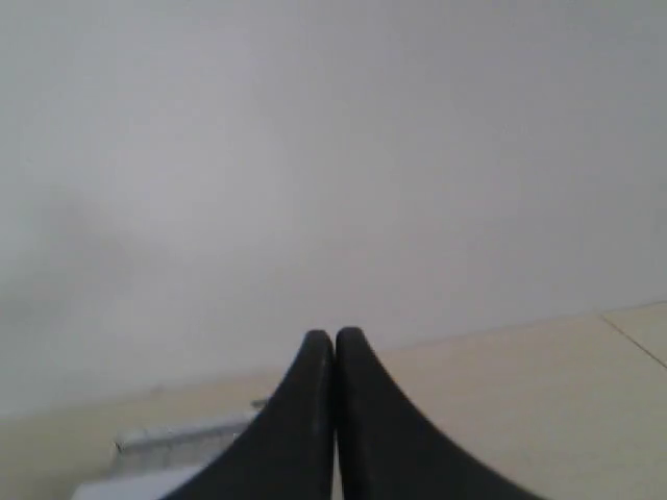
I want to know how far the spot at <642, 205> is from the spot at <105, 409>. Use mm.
~660 mm.

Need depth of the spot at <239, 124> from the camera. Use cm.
~51.3 cm.

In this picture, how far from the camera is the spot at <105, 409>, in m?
~0.597 m.

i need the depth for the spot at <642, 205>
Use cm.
~59.4 cm.

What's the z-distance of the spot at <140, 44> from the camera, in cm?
~47.9 cm.

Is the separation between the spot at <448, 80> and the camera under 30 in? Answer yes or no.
Yes.

